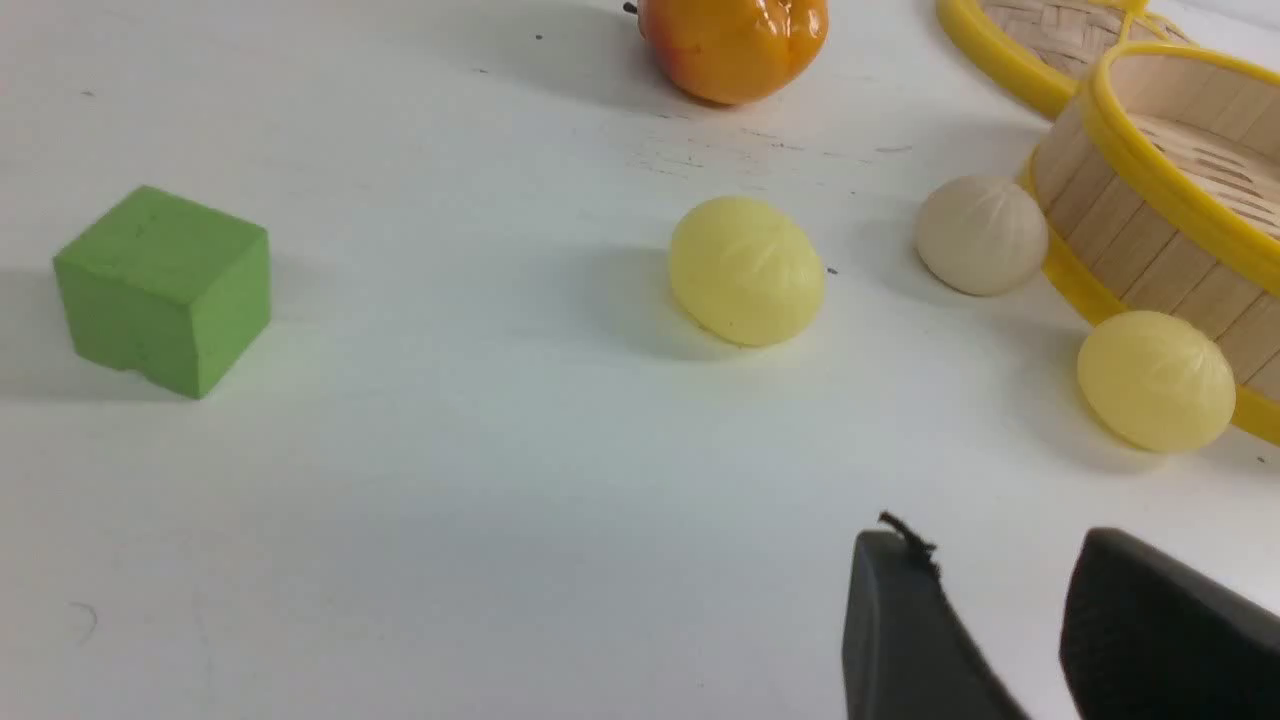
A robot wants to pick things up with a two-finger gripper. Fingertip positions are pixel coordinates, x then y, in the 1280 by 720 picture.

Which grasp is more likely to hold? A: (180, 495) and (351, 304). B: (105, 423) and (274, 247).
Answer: B

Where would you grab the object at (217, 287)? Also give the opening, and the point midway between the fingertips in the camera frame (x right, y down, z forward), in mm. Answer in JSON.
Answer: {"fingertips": [[85, 406], [284, 260]], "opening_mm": 69, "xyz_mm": [-117, -12, 235]}

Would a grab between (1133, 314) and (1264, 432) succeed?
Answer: No

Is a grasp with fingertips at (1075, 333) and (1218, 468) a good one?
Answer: Yes

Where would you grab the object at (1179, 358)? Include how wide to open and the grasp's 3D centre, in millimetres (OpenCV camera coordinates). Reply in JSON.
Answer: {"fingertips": [[1079, 337], [1206, 470]], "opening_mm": 65, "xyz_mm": [179, 10, 329]}

